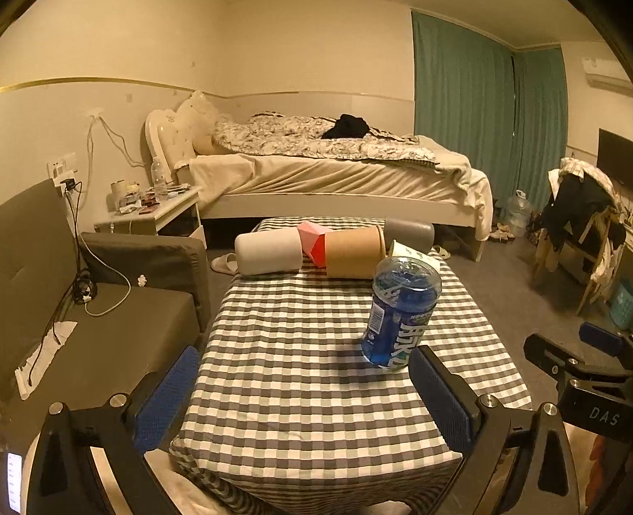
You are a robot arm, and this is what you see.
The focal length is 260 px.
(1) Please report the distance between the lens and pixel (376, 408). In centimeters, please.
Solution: approx. 21.4 cm
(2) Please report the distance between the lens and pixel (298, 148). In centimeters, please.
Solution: approx. 139.8 cm
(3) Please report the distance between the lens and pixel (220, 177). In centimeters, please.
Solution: approx. 132.7 cm
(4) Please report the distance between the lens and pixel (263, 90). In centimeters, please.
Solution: approx. 232.1 cm
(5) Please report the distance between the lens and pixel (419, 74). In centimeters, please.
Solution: approx. 222.5 cm
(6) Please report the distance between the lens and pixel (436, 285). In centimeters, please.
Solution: approx. 22.5 cm
